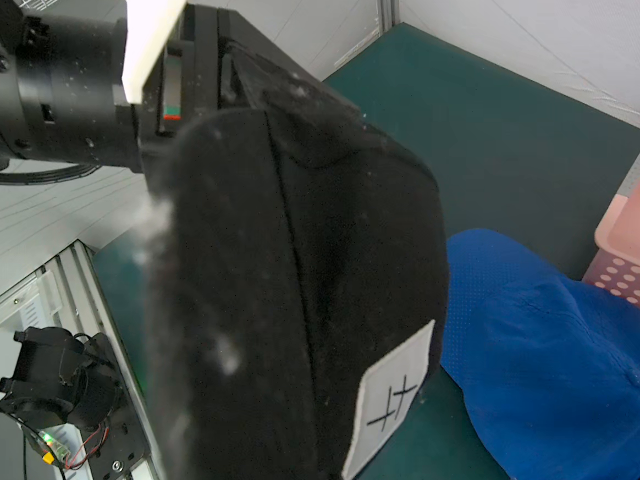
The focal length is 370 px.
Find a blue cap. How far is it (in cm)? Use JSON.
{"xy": [556, 358], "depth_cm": 31.8}
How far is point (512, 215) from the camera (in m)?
0.492
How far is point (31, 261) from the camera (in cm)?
65.2
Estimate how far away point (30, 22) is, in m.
0.148
